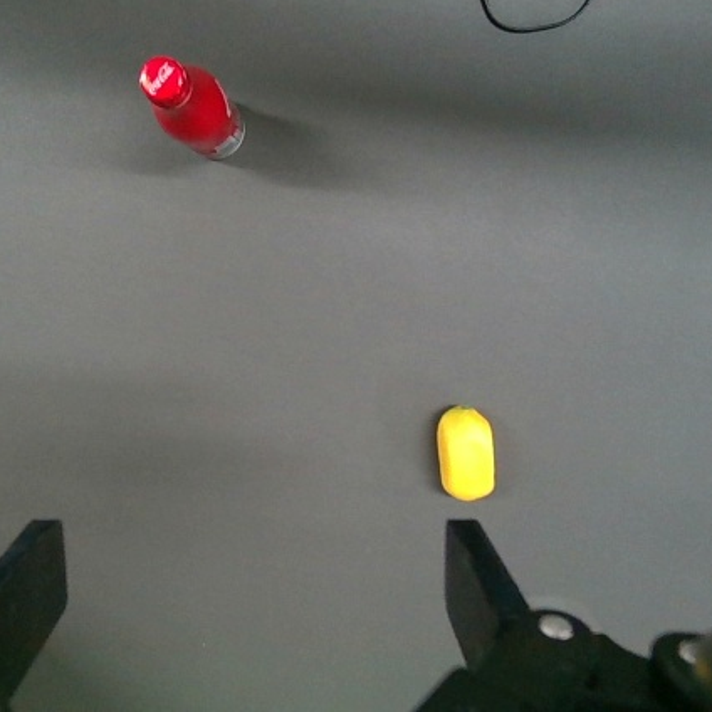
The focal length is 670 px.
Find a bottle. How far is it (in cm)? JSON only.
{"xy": [190, 108], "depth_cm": 41.1}
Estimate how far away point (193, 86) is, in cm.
40.6
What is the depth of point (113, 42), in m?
0.556
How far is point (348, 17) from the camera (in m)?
0.547
